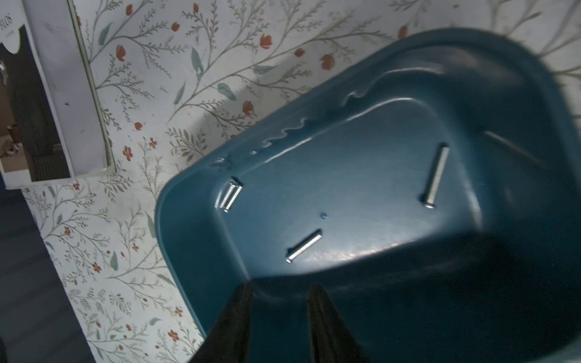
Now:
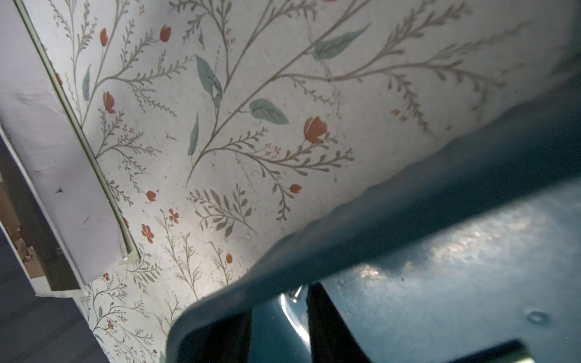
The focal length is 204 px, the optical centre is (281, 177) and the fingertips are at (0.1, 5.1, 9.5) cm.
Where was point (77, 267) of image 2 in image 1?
[72, 161]
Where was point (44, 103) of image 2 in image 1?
[64, 36]
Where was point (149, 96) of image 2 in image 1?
[155, 59]
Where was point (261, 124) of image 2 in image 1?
[222, 97]
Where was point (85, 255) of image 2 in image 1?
[78, 155]
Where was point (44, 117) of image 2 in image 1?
[64, 47]
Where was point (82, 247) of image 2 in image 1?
[77, 149]
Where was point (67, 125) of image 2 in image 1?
[78, 57]
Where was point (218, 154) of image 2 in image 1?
[193, 108]
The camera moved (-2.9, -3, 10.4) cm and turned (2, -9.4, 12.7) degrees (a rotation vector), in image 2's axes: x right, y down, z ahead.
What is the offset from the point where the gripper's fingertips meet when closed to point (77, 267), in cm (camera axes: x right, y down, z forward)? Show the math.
Match in image 1: (72, 161)
Lens distortion: small, but non-square pixels can throw off triangulation
Depth by eye: about 16.8 cm
Right of the camera: about -16.8 cm
Down from the camera: about 6.9 cm
Offset = (right, down, depth) - fingertips = (-16.8, 6.9, 16.8) - (0.1, 5.1, 9.5) = (-16.9, 1.8, 7.3) cm
Would closing now pinch that exact spot? no
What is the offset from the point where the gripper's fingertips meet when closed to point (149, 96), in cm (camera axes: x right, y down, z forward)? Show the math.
Match in image 1: (155, 59)
Lens distortion: small
Corrected for the turn = (155, 59) rotated by (-2, 9.4, -12.7) degrees = (180, 102)
Shift in x = 180 - 149 = 31 px
Pixels from centre = 180 - 281 = -101 px
Depth = (focal length * move right - pixels from centre * move ahead) / shift = (204 * (-2.9) - (-101) * 10.4) / 31 = (-591.6 - (-1050.4)) / 31 = 458.8 / 31 = 14.8 cm
Right of the camera: about -9.6 cm
Down from the camera: about -5.5 cm
Offset = (right, down, depth) - fingertips = (-9.6, -5.5, 14.8) - (0.1, 5.1, 9.5) = (-9.7, -10.6, 5.3) cm
Would closing now pinch that exact spot? no
